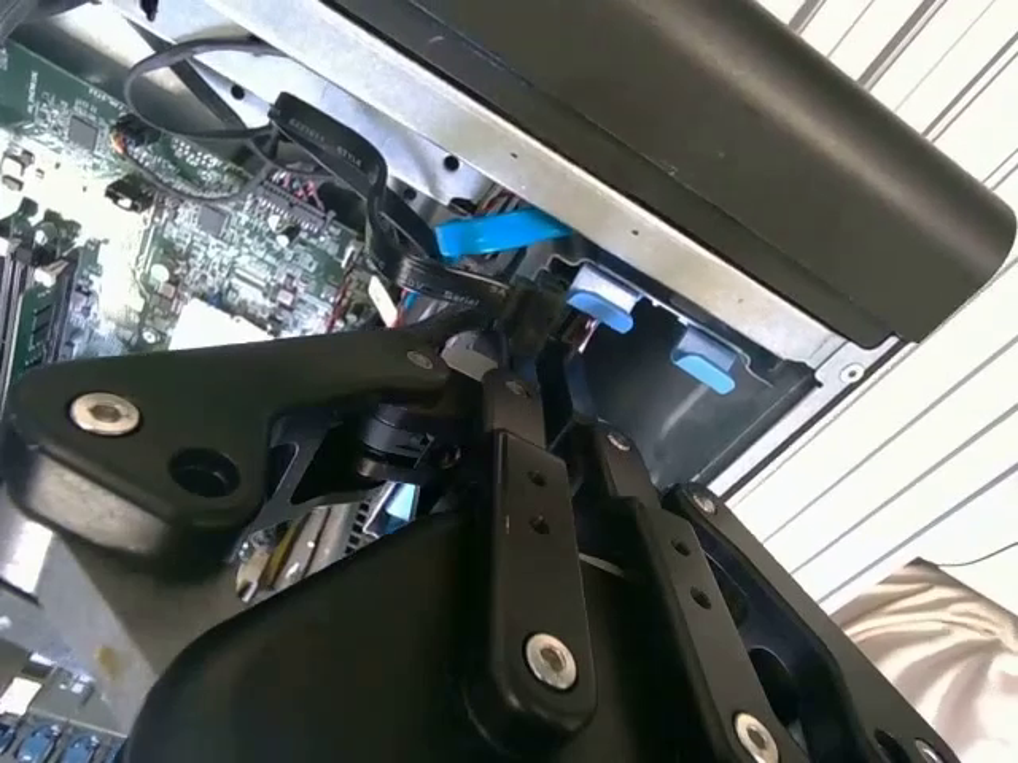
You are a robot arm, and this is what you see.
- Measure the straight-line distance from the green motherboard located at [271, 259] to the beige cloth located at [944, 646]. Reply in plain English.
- Roughly 81 cm.
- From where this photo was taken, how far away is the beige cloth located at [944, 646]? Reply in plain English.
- About 70 cm from the camera.
